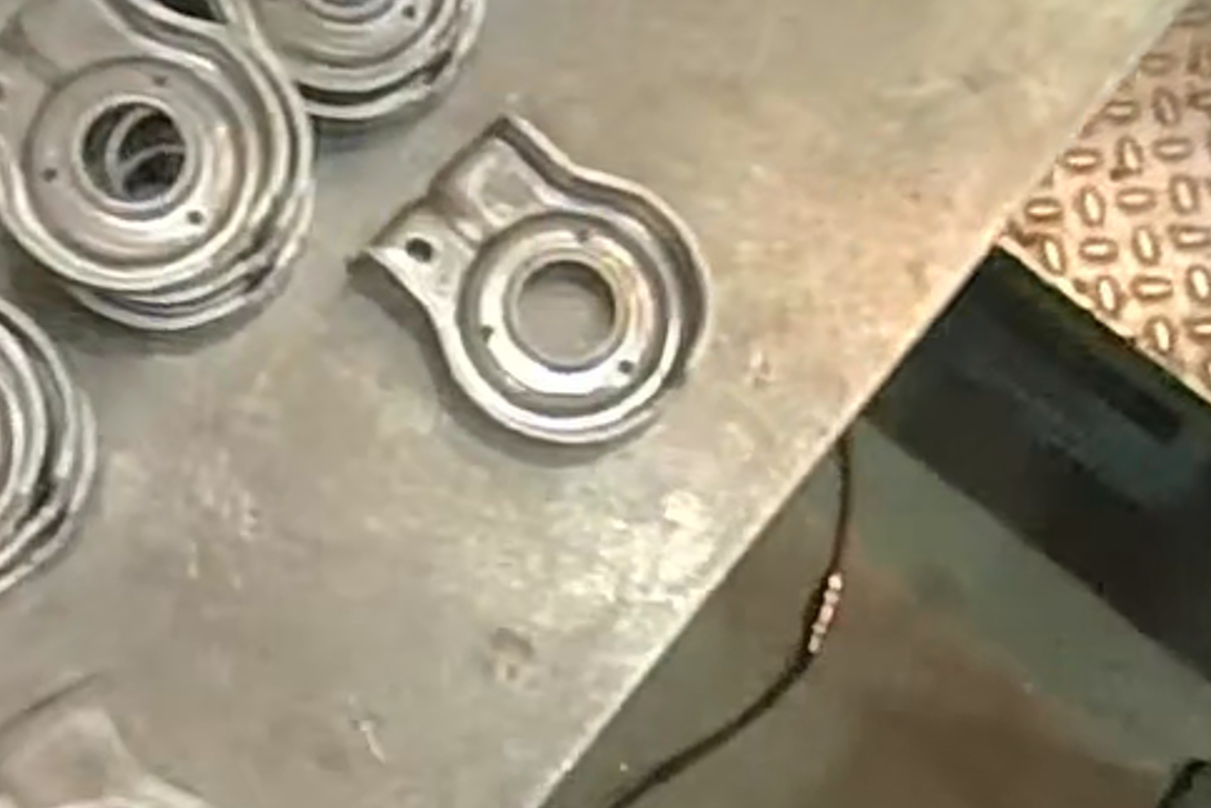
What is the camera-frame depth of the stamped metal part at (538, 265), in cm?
55.4
